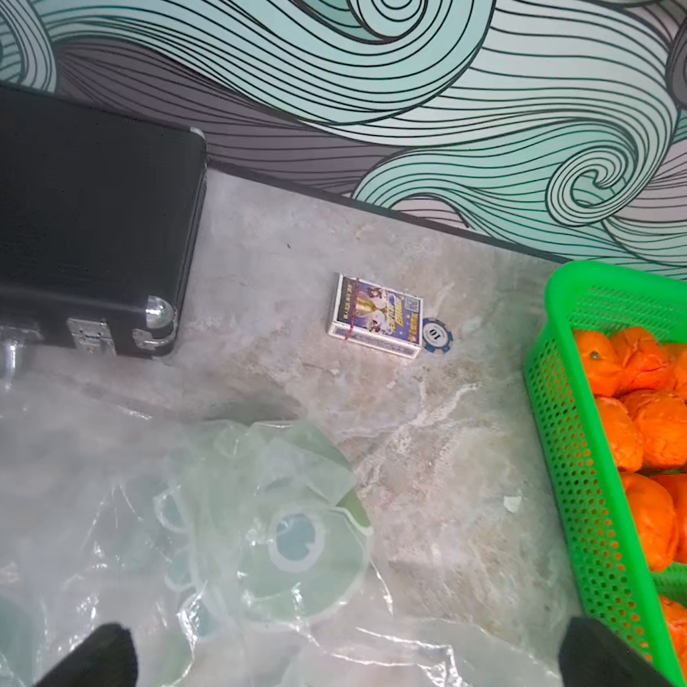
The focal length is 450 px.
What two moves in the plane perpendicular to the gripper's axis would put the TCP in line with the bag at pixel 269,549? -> left by 5.5 centimeters, down by 15.2 centimeters
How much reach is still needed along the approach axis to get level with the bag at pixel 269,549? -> 16.8 centimeters
